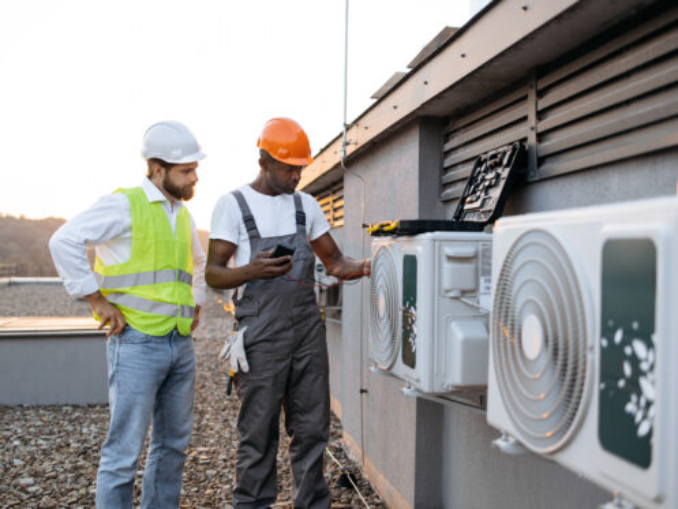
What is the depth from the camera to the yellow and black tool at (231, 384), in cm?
338.1
